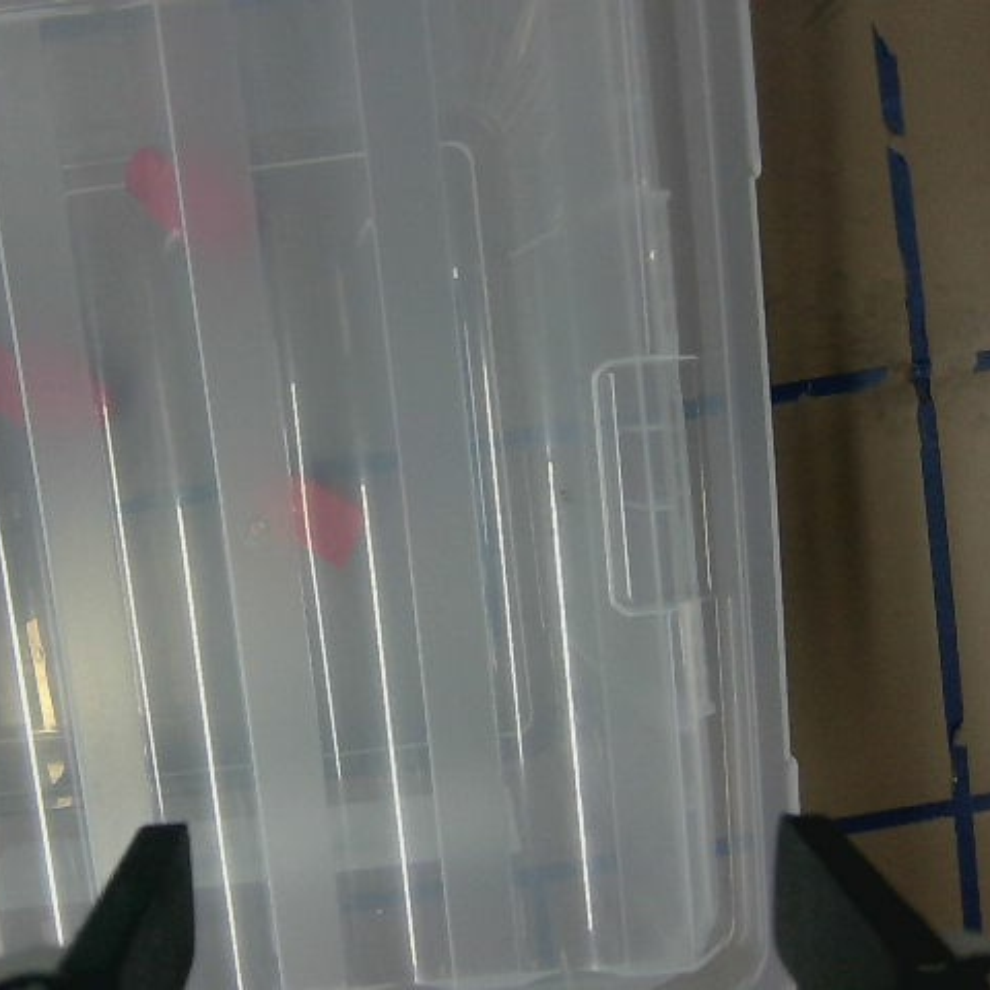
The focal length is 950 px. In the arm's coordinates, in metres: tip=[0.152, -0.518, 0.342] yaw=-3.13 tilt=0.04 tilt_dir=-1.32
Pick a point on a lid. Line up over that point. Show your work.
Lid: at (102, 349)
Spot straight below the gripper: (438, 567)
Offset right in the picture ~ -0.131 m
Offset up in the picture ~ 0.104 m
Picture right, in the arm's axes = (cos(yaw), sin(yaw)) = (cos(-3.13), sin(-3.13)) = (-1.000, -0.012)
Picture up, in the arm's axes = (-sin(yaw), cos(yaw)) = (0.012, -1.000)
Move = offset right * picture right + offset up * picture up = -0.131 * (-1.000, -0.012) + 0.104 * (0.012, -1.000) = (0.132, -0.102) m
Goal = tip + move = (0.152, -0.518) + (0.132, -0.102) = (0.284, -0.620) m
Length of the move = sqrt(0.132**2 + (-0.102)**2) = 0.167 m
Lined up before the move (within 0.02 m)? 0.167 >= 0.02, so no
